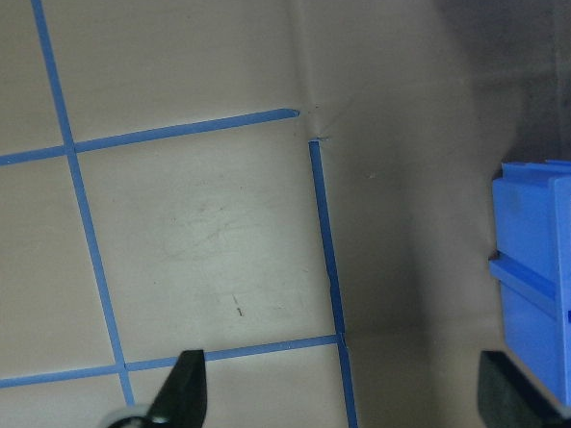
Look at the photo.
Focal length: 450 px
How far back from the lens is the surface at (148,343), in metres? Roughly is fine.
0.48 metres
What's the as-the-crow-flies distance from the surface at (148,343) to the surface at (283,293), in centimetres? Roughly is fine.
16 centimetres
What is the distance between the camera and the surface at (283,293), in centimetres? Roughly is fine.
46 centimetres
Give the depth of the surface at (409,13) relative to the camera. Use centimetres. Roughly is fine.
41 centimetres
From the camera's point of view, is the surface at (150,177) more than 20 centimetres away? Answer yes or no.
Yes
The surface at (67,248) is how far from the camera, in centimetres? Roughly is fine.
47 centimetres
